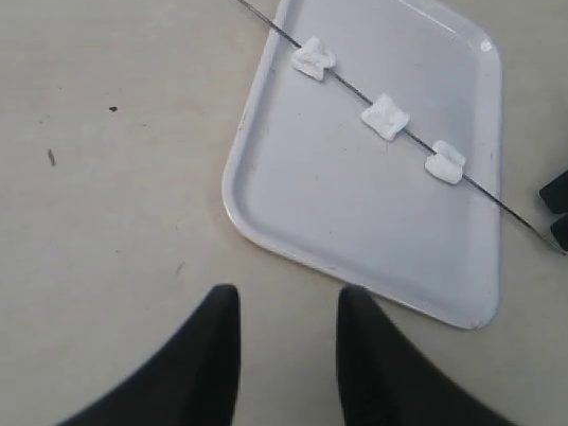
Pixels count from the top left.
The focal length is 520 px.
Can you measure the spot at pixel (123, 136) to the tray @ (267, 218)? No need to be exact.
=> The actual distance between the spot at pixel (123, 136) and the tray @ (267, 218) is close to 0.09 m.
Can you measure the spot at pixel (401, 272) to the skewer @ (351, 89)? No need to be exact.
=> The actual distance between the spot at pixel (401, 272) and the skewer @ (351, 89) is close to 0.13 m.
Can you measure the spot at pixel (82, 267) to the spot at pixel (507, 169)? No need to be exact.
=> The actual distance between the spot at pixel (82, 267) and the spot at pixel (507, 169) is close to 0.31 m.
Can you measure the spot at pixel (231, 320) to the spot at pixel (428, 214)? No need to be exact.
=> The actual distance between the spot at pixel (231, 320) and the spot at pixel (428, 214) is close to 0.26 m.
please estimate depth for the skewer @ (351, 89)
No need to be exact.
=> From where the picture was taken, the skewer @ (351, 89) is about 0.36 m away.
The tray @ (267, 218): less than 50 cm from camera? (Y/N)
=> Y
